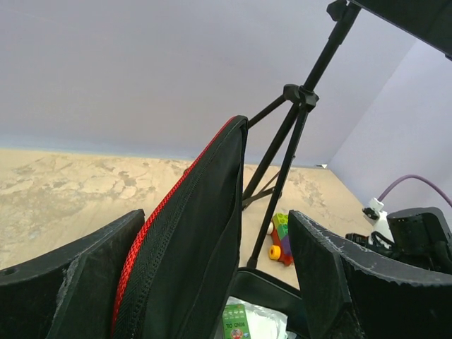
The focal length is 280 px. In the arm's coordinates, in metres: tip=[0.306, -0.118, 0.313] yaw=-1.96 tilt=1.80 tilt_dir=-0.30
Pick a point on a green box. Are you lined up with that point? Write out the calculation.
Green box: pixel (236, 328)
Spot straight below the gripper: below the picture
Offset right in the picture ~ 0.111 m
Offset up in the picture ~ 0.075 m
Picture right, in the arm's axes = (cos(yaw), sin(yaw)) = (cos(-1.96), sin(-1.96)) = (-0.379, -0.925)
Picture up, in the arm's axes = (-sin(yaw), cos(yaw)) = (0.925, -0.379)
Move = offset right * picture right + offset up * picture up = 0.111 * (-0.379, -0.925) + 0.075 * (0.925, -0.379) = (0.027, -0.131) m
Target = tip + move = (0.306, -0.118) + (0.027, -0.131) = (0.333, -0.249) m
Distance to move = sqrt(0.027**2 + (-0.131)**2) = 0.134 m
Lined up (within 0.02 m)? 0.134 >= 0.02, so no
